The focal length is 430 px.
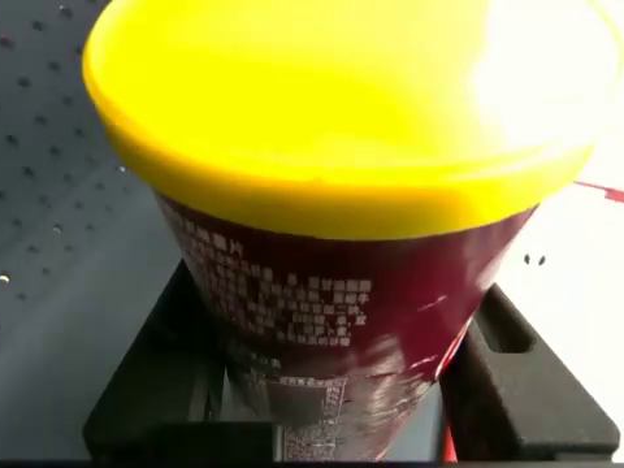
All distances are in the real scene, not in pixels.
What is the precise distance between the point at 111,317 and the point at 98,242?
76mm

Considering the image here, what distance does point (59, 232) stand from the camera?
0.31 metres

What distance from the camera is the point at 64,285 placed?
314 millimetres

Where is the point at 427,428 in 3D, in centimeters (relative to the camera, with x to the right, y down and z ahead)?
(6.8, 11.5, 25.3)

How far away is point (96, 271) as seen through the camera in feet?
1.08

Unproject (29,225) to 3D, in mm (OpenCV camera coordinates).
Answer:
(-195, -6, 282)

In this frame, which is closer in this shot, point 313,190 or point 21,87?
point 313,190

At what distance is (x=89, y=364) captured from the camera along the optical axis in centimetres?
28.0

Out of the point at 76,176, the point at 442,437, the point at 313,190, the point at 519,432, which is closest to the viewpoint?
the point at 313,190

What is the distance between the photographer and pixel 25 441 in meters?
0.25

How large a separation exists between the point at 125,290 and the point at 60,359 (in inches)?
2.52

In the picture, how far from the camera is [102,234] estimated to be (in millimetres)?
350

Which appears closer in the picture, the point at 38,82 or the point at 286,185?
the point at 286,185

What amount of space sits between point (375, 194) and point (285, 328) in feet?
0.09

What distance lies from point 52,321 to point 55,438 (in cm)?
8.5

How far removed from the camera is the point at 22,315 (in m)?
0.29

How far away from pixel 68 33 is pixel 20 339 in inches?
8.46

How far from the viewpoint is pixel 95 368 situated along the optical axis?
278 mm

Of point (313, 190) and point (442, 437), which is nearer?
point (313, 190)

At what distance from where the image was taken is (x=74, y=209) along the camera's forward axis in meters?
0.32

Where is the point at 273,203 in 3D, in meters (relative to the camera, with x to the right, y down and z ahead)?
(-0.004, -0.003, 0.043)

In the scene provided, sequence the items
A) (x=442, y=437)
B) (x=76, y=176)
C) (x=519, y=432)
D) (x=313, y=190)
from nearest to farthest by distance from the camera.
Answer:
(x=313, y=190) → (x=519, y=432) → (x=442, y=437) → (x=76, y=176)
